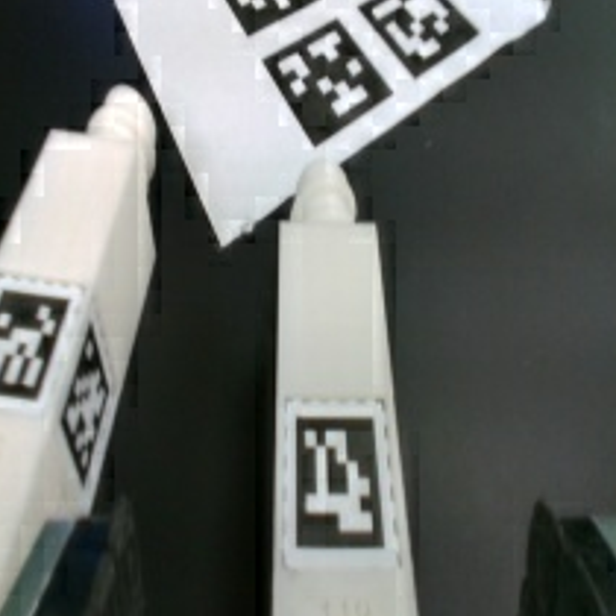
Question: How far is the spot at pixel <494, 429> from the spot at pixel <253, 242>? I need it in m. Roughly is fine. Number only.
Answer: 0.10

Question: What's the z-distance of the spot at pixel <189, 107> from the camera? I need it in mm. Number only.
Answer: 216

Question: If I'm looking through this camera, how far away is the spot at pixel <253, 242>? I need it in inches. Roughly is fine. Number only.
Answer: 7

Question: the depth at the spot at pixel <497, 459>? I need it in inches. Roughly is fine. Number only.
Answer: 6

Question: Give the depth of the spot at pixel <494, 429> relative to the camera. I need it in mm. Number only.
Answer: 152

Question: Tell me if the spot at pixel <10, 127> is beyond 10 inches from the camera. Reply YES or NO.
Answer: NO

